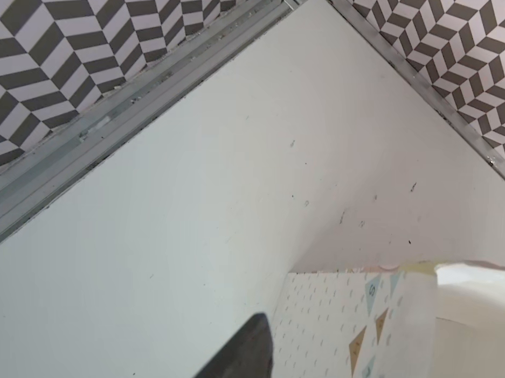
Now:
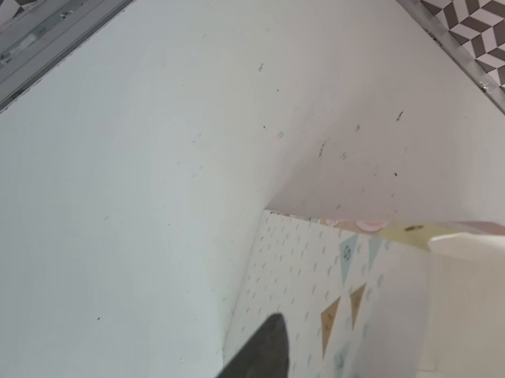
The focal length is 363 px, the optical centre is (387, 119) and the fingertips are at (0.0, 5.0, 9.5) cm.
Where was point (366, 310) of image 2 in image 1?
[388, 329]
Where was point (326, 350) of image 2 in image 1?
[354, 371]
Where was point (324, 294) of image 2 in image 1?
[352, 328]
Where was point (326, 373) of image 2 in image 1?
out of view
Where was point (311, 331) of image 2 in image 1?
[340, 362]
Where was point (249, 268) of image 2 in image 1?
[275, 327]
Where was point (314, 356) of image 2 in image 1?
out of view
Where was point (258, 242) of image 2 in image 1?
[284, 301]
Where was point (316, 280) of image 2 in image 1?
[343, 319]
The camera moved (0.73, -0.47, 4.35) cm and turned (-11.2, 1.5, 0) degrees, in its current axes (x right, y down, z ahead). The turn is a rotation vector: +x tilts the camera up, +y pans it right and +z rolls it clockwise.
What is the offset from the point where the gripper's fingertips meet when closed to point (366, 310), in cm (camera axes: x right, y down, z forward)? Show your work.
In image 1: (388, 329)
Lens distortion: small
Without the rotation = (388, 329) rotated by (11.2, -1.5, 0) degrees = (379, 243)
Parallax in y = 243 - 310 = -67 px
Pixels from centre = 243 - 119 = 124 px
Depth = (focal length * move down - pixels from centre * move ahead) / parallax = (363 * (-0.47) - 124 * 4.35) / (-67) = (-170.61 - 539.4) / (-67) = -710.01 / (-67) = 10.6 cm
Right of the camera ≈ -0.7 cm
Down from the camera ≈ 5.2 cm
From the fingertips = (right, down, depth) - fingertips = (-0.7, 5.2, 10.6) - (0.0, 5.0, 9.5) = (-0.7, 0.2, 1.1) cm
Is that point where the fingertips would close? maybe
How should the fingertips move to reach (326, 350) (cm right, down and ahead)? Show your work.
In image 1: (354, 371)
Lens distortion: small
Without the rotation = (354, 371) rotated by (11.2, -1.5, 0) degrees = (348, 278)
Parallax in y = 278 - 350 = -72 px
Pixels from centre = 278 - 119 = 159 px
Depth = (focal length * move down - pixels from centre * move ahead) / parallax = (363 * (-0.47) - 159 * 4.35) / (-72) = (-170.61 - 691.65) / (-72) = -862.26 / (-72) = 12.0 cm
Right of the camera ≈ -2.1 cm
Down from the camera ≈ 7.2 cm
From the fingertips = (right, down, depth) - fingertips = (-2.1, 7.2, 12.0) - (0.0, 5.0, 9.5) = (-2.1, 2.2, 2.5) cm
Is that point where the fingertips would close? no
